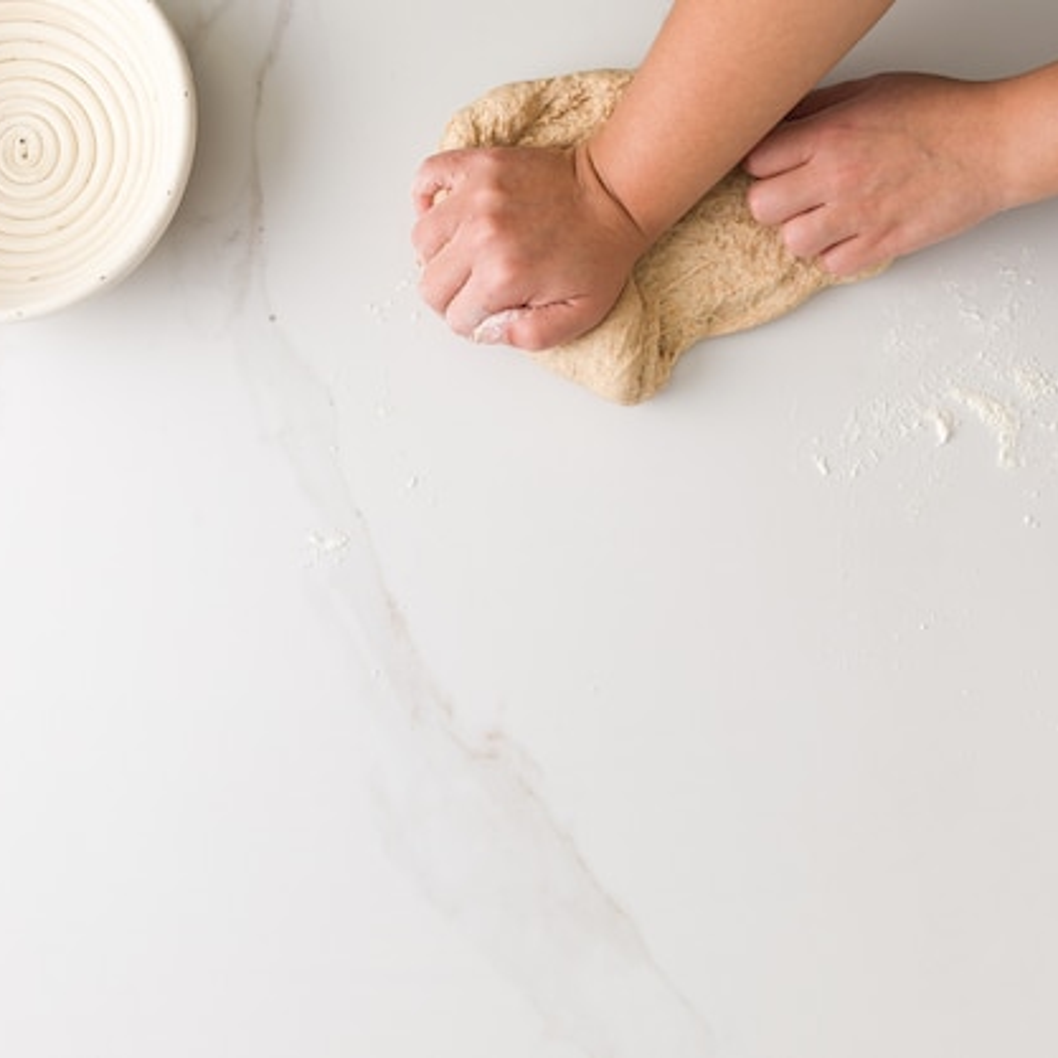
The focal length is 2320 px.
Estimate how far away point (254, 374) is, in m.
1.18
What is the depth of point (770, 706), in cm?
117.8
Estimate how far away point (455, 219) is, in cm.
113.2
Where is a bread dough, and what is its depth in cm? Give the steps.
Location: (676, 270)
Edges: (503, 87), (726, 331)
Size in pixels = sqrt((726 - 503)^2 + (331 - 87)^2) = 331 px
Actual size: about 16.5 cm
Distance = focal length * actual size / size in pixels = 2320 * 16.5 / 331 = 115.6 cm
